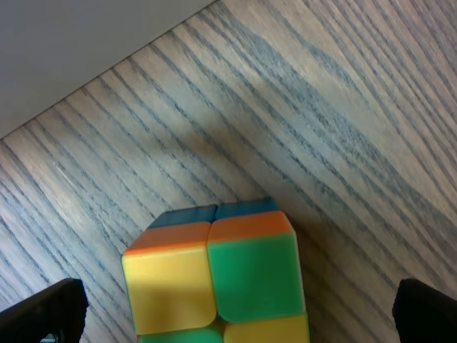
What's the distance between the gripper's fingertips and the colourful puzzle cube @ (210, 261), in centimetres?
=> Around 1.5 centimetres to the colourful puzzle cube @ (210, 261).
